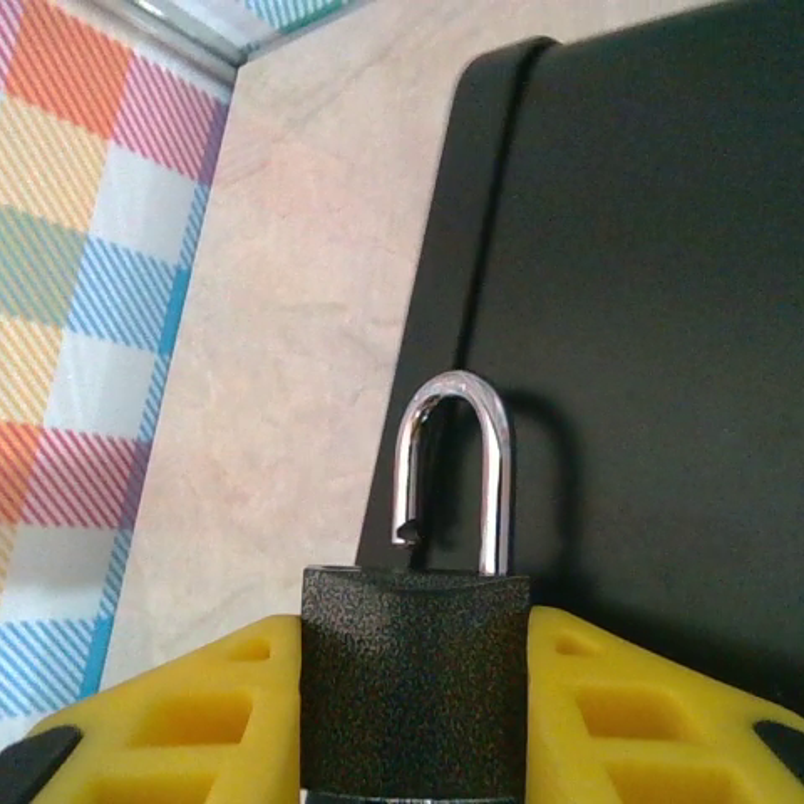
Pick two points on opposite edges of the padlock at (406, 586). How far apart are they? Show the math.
True size: about 3.0 cm
Edge pixels: (304, 584), (530, 589)
Size in the image = sqrt((530 - 304)^2 + (589 - 584)^2) = 226 px
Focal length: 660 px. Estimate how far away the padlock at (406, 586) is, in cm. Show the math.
Distance = focal length * true size / size in the image = 660 * 3.0 / 226 = 8.8 cm
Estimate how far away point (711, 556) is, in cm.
9.1
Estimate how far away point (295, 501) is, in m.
0.428
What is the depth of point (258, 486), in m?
0.460
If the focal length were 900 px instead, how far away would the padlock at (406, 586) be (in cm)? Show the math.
Distance = focal length * true size / size in the image = 900 * 3.0 / 226 = 11.9 cm
